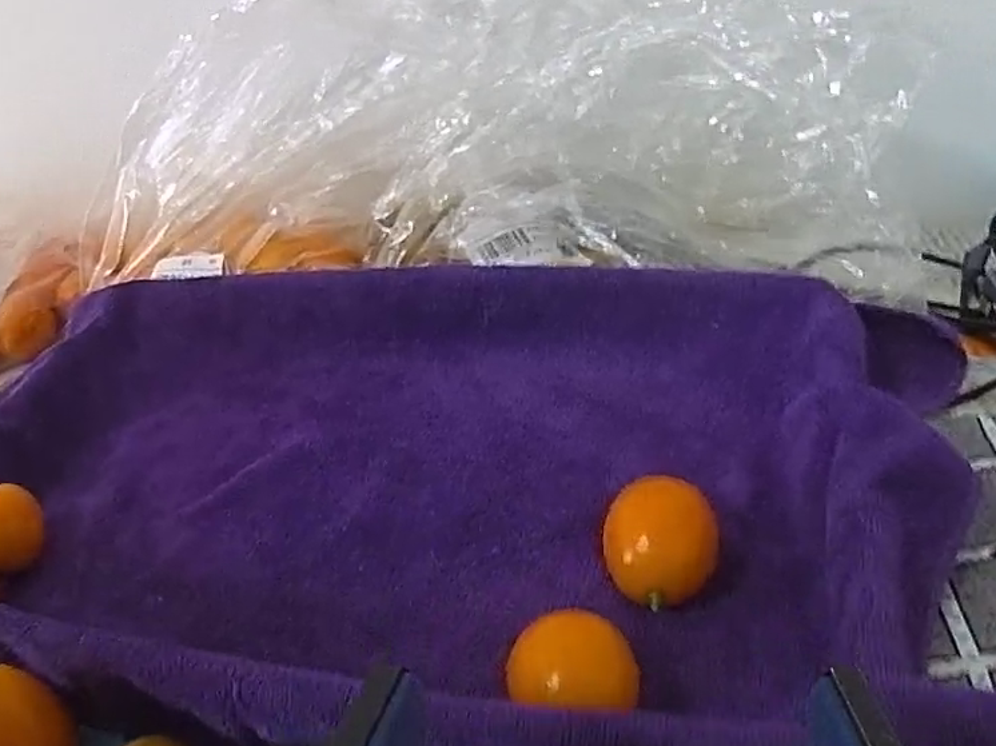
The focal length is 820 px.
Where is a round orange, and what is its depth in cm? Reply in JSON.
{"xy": [573, 658], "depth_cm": 18.0}
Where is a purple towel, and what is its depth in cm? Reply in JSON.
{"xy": [291, 483], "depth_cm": 27.1}
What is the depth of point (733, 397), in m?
0.30
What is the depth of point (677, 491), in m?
0.22
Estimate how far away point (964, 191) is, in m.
0.45
